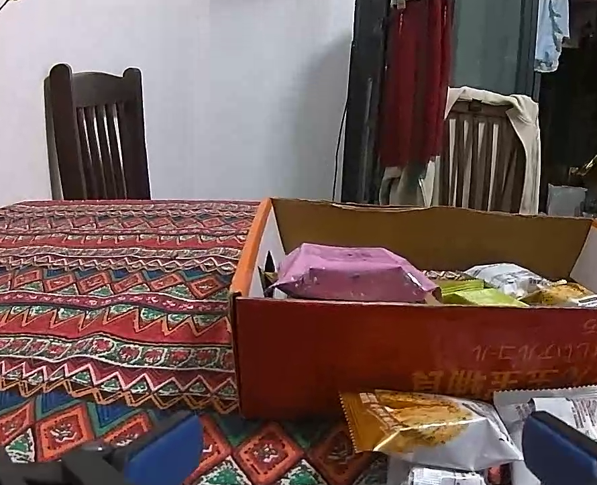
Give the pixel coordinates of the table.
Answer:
(69, 280)

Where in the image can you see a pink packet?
[348,272]

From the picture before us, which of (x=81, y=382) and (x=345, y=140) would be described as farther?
(x=345, y=140)

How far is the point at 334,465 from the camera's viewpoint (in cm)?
22.1

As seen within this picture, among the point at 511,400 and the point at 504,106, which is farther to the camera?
the point at 504,106

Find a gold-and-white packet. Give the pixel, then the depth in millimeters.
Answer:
[424,421], 194 millimeters

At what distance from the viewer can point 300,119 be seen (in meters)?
1.956

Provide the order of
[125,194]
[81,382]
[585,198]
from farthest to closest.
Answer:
1. [585,198]
2. [125,194]
3. [81,382]

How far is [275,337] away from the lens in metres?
0.236

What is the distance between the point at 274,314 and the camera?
0.232 meters

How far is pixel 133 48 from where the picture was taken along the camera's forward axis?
1.211 meters

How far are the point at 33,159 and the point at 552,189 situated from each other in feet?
12.088

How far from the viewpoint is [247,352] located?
0.239m

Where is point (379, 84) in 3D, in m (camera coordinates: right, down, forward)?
(0.271, -0.557, 1.691)

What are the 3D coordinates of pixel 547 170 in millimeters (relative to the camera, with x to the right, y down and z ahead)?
(1896, -591, 3511)

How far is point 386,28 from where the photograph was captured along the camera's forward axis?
160.9cm

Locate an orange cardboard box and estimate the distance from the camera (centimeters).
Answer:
(477, 361), 23.8 centimeters

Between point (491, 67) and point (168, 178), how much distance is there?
142.9cm

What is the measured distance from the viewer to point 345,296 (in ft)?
0.848

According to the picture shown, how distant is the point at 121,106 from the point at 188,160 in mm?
703

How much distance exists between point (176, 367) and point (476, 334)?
182 mm
